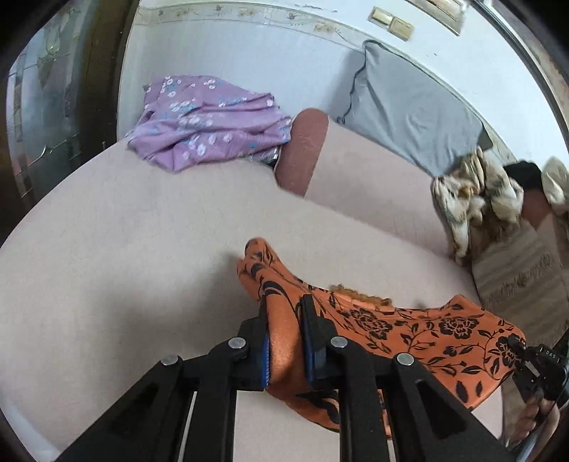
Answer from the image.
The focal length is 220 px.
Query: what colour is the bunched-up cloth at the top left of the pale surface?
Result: it's purple with a small flowery pattern.
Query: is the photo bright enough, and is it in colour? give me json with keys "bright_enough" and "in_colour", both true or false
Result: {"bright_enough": true, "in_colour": true}
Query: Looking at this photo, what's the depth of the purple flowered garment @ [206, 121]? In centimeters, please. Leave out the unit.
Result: 47.8
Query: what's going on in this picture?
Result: a gripper with black fingers is over a pale couch or bed-like surface, at a patterned piece of cloth, with more fabric and cushions around it.
